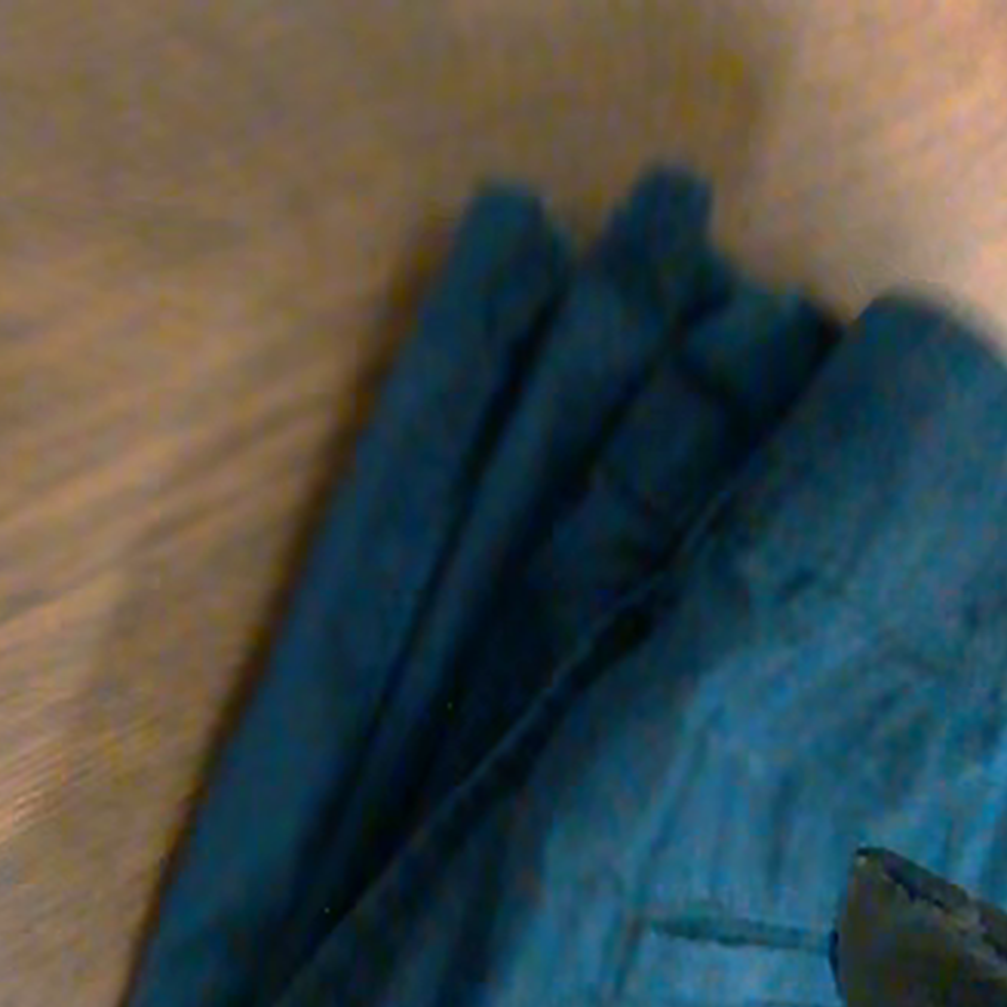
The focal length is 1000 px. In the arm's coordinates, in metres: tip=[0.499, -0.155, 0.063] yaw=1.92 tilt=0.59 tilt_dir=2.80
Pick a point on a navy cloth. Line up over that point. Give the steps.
Navy cloth: pixel (735, 618)
Where the gripper would land: (178, 755)
Offset right in the image ≈ 0.095 m
Offset up in the image ≈ 0.022 m
Image right, in the arm's axes = (cos(yaw), sin(yaw)) = (cos(1.92), sin(1.92)) = (-0.342, 0.940)
Image up, in the arm's axes = (-sin(yaw), cos(yaw)) = (-0.940, -0.342)
Move = offset right × image right + offset up × image up = 0.095 × (-0.342, 0.940) + 0.022 × (-0.940, -0.342) = (-0.053, 0.082) m
New position = tip + move = (0.499, -0.155) + (-0.053, 0.082) = (0.446, -0.073) m
Length of the move = √((-0.053)² + 0.082²) = 0.098 m
Lined up to begin with (within 0.02 m)? 0.098 ≥ 0.02, so no
